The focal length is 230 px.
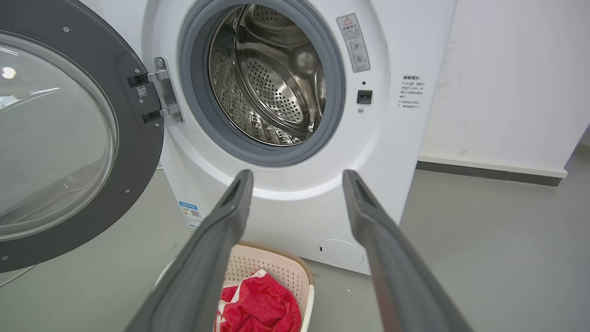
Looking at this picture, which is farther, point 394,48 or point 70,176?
point 70,176

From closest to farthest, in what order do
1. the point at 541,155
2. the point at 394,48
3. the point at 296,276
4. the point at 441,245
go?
the point at 394,48
the point at 296,276
the point at 441,245
the point at 541,155

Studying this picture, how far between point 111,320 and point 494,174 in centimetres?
136.3

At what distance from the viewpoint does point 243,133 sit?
1.947ft

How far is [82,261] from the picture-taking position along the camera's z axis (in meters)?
0.701

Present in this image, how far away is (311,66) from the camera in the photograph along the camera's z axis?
0.741 meters

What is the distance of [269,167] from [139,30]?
0.368 meters

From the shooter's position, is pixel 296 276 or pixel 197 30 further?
pixel 296 276

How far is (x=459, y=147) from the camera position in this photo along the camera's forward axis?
2.938 ft

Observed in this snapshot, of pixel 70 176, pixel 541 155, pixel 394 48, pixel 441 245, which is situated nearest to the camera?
pixel 394 48

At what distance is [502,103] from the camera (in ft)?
2.547

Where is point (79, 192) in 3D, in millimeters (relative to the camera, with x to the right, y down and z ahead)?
(-387, 51, 403)

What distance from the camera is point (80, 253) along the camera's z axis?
0.722 m

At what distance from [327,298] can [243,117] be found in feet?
1.975

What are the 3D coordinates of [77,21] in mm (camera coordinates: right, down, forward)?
(-338, -224, 341)

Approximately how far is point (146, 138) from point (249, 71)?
0.468 m

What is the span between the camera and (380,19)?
29.6 cm

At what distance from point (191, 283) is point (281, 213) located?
50.5cm

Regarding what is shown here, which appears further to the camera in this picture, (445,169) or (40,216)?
(445,169)

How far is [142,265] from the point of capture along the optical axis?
678 mm

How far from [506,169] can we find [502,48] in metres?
0.460

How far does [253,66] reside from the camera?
80.1 centimetres

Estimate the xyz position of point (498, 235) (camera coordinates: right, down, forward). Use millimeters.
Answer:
(646, 225, 690)
